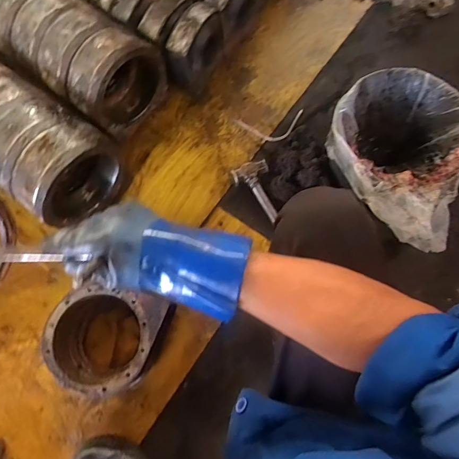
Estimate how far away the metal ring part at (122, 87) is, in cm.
92.8
